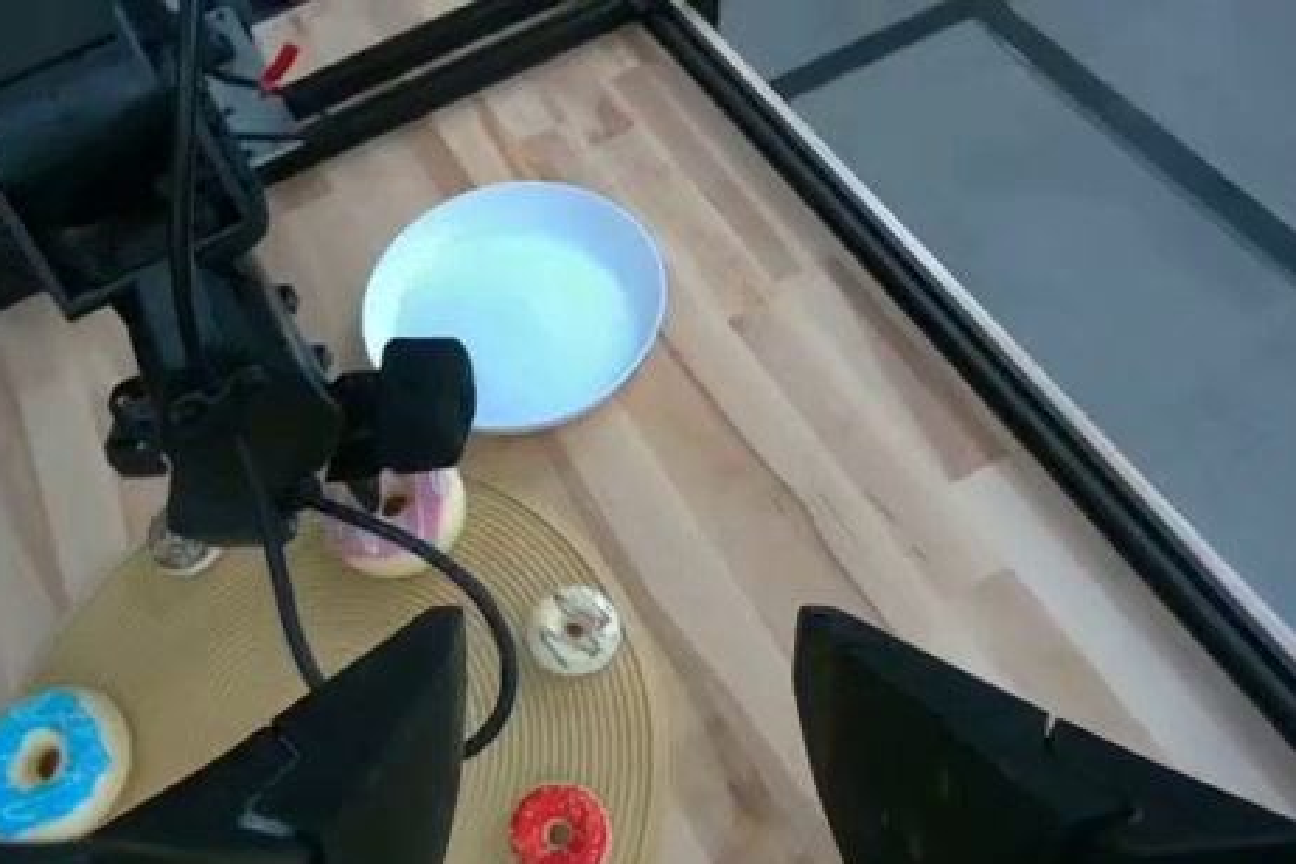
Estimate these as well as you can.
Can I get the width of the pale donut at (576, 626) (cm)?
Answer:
4.9 centimeters
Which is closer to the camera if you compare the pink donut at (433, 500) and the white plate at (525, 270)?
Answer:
the pink donut
